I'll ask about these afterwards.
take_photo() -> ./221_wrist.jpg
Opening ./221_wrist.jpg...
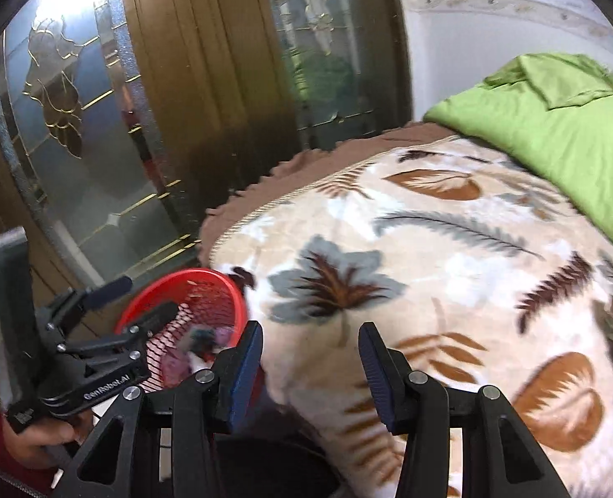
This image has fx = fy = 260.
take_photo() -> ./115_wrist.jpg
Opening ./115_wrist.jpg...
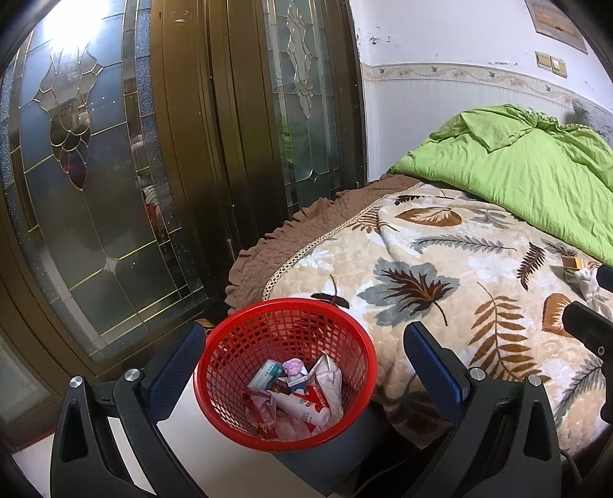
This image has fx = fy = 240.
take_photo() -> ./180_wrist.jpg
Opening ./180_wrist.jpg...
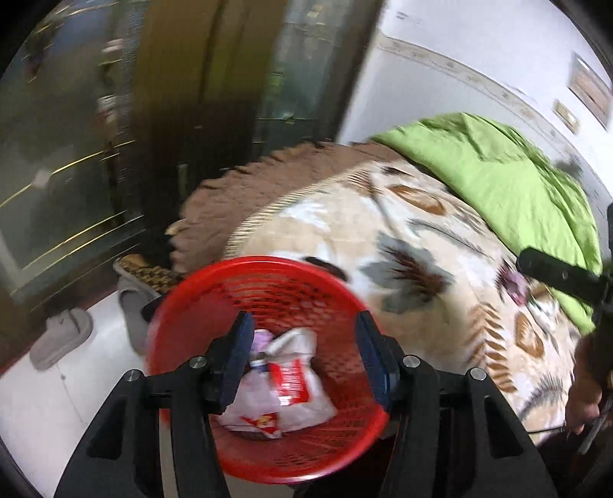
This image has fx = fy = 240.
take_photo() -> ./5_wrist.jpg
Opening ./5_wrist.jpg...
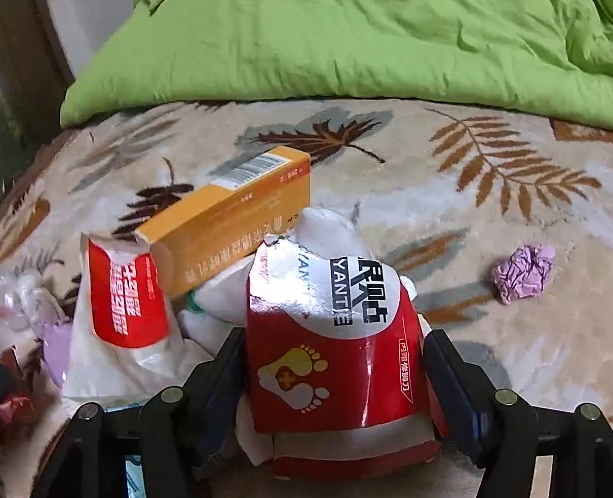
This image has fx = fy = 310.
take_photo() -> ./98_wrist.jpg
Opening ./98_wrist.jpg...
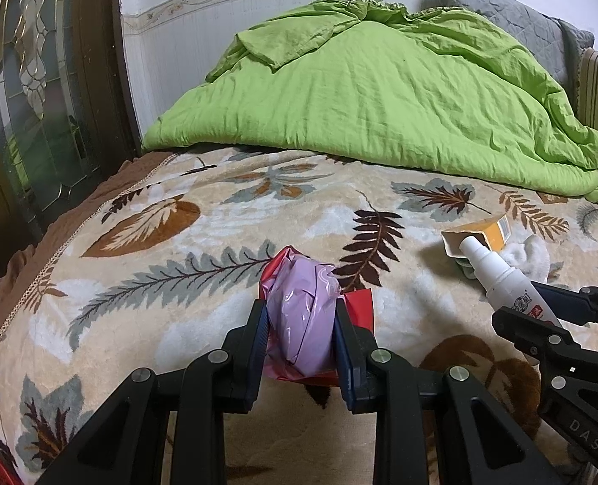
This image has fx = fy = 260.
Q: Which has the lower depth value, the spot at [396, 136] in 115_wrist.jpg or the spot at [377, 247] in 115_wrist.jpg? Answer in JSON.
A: {"answer": "spot at [377, 247] in 115_wrist.jpg"}
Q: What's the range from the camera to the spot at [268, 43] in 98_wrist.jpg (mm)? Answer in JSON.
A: {"answer_mm": 465}
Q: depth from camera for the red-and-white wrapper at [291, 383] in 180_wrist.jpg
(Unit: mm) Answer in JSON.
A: {"answer_mm": 235}
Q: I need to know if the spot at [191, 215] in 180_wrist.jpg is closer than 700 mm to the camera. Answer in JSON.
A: {"answer": true}
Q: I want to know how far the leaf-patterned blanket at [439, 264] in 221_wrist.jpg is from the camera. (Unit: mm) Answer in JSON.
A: {"answer_mm": 268}
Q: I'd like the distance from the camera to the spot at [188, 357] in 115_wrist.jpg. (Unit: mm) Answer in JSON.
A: {"answer_mm": 88}
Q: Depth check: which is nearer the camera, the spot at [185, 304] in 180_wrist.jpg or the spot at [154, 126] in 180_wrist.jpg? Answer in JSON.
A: {"answer": "spot at [185, 304] in 180_wrist.jpg"}
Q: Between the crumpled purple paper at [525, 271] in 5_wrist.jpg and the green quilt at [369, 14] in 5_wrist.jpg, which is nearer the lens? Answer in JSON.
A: {"answer": "crumpled purple paper"}
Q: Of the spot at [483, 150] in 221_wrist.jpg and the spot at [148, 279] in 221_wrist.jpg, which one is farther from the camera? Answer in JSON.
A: {"answer": "spot at [148, 279] in 221_wrist.jpg"}
